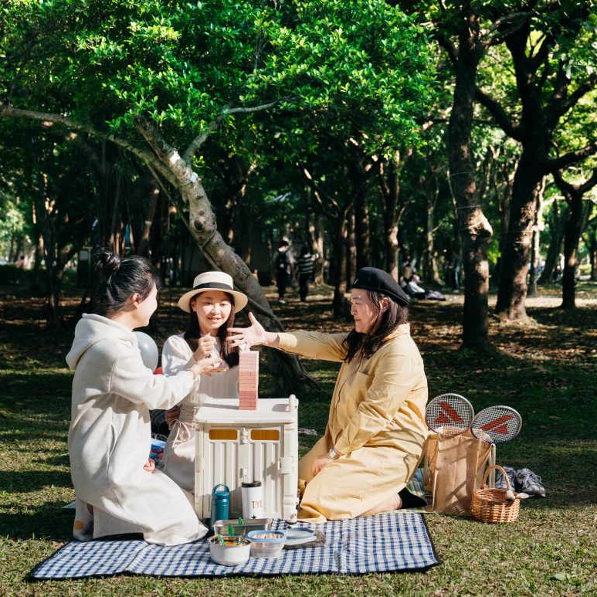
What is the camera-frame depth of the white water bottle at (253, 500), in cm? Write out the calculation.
Opposite edges: (252, 481), (253, 518)
Physical span across the line of sight ≈ 22.4 cm
Span in pixels = √((253 − 252)² + (518 − 481)²) = 37 px
Focal length ≈ 820 px
Distance from the camera = focal length × physical span / span in pixels = 820 × 22.4 / 37 = 496.4 cm
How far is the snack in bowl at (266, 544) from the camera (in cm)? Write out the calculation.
Opposite edges: (246, 537), (286, 537)
Physical span across the line of sight ≈ 22.6 cm
Span in pixels = 286 − 246 = 40 px
Distance from the camera = focal length × physical span / span in pixels = 820 × 22.6 / 40 = 463.3 cm
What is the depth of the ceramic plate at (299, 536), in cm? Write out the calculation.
Opposite edges: (285, 536), (316, 536)
Physical span across the line of sight ≈ 18.6 cm
Span in pixels = 316 − 285 = 31 px
Distance from the camera = focal length × physical span / span in pixels = 820 × 18.6 / 31 = 492.0 cm
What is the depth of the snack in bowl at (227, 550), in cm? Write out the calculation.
Opposite edges: (209, 550), (250, 550)
Physical span across the line of sight ≈ 22.6 cm
Span in pixels = 250 − 209 = 41 px
Distance from the camera = focal length × physical span / span in pixels = 820 × 22.6 / 41 = 452.0 cm
